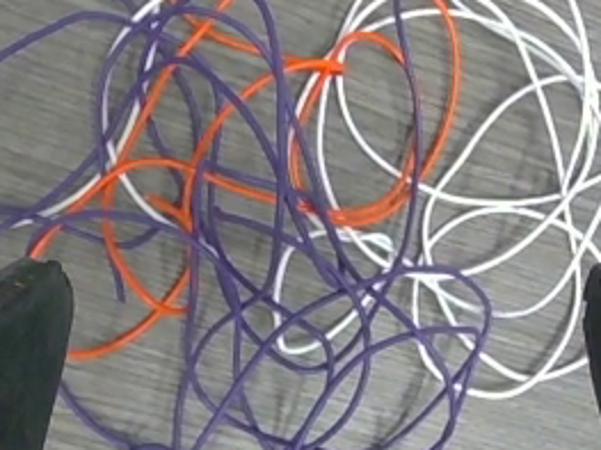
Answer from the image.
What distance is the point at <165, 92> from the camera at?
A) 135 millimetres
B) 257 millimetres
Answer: B
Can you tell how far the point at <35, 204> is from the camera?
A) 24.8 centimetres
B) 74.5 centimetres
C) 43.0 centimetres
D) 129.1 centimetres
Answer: A
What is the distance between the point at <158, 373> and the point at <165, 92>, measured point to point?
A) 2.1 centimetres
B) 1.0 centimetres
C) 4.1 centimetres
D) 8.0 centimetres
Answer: D
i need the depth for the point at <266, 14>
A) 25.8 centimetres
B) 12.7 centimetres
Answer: A
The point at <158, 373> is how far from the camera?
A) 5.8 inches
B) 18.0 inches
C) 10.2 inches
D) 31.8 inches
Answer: C
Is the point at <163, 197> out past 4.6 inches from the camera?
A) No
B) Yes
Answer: B
